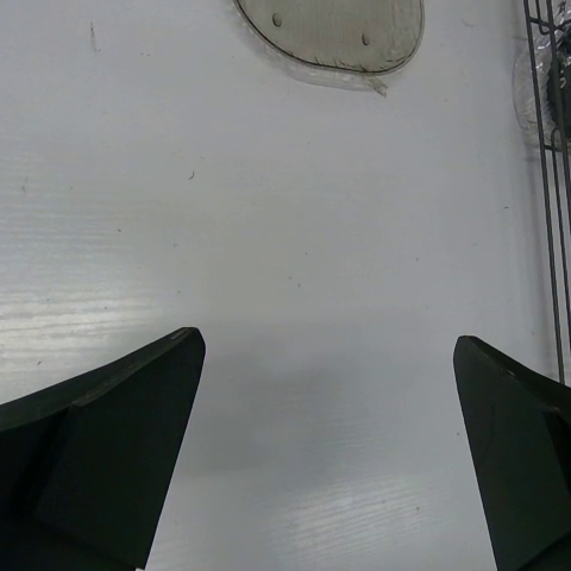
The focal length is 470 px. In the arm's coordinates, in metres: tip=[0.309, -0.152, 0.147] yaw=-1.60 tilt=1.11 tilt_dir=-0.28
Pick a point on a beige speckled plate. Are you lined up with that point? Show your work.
Beige speckled plate: pixel (362, 36)
Spot straight below the gripper: (233, 353)
Offset right in the picture: about 0.079 m
Offset up in the picture: about 0.223 m
Picture right, in the arm's axes = (cos(yaw), sin(yaw)) = (cos(-1.60), sin(-1.60)) = (-0.029, -1.000)
Picture up, in the arm's axes = (-sin(yaw), cos(yaw)) = (1.000, -0.029)
Move = offset right * picture right + offset up * picture up = 0.079 * (-0.029, -1.000) + 0.223 * (1.000, -0.029) = (0.221, -0.085) m
Target = tip + move = (0.309, -0.152) + (0.221, -0.085) = (0.530, -0.237) m
Length of the move = sqrt(0.221^2 + (-0.085)^2) = 0.237 m
Lined up (within 0.02 m)? 0.237 >= 0.02, so no
